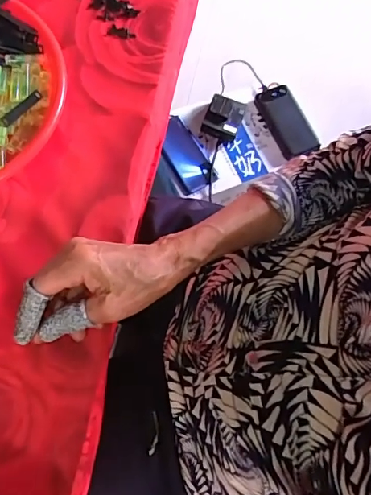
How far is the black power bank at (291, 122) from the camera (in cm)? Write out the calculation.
Opposite edges: (265, 87), (304, 154)
Physical span: about 15.4 cm
Span in pixels = sqrt((304 - 265)^2 + (154 - 87)^2) = 78 px
Focal length: about 460 px
Depth = focal length * physical span / span in pixels = 460 * 15.4 / 78 = 90.8 cm
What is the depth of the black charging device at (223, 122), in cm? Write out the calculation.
Opposite edges: (231, 98), (214, 138)
Physical span: about 8.5 cm
Span in pixels = sqrt((231 - 214)^2 + (138 - 98)^2) = 43 px
Depth = focal length * physical span / span in pixels = 460 * 8.5 / 43 = 90.9 cm
